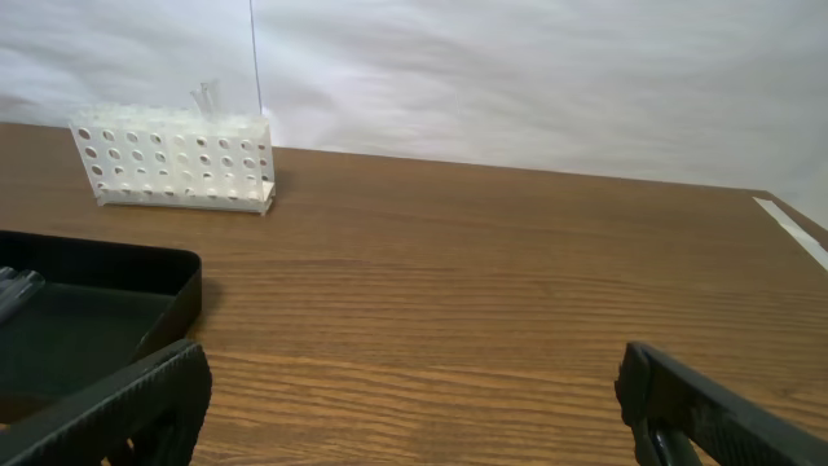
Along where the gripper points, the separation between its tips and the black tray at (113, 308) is 18.4 centimetres.
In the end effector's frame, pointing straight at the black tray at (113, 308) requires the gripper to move down.
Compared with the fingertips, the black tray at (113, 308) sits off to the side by 23.7 centimetres to the left.
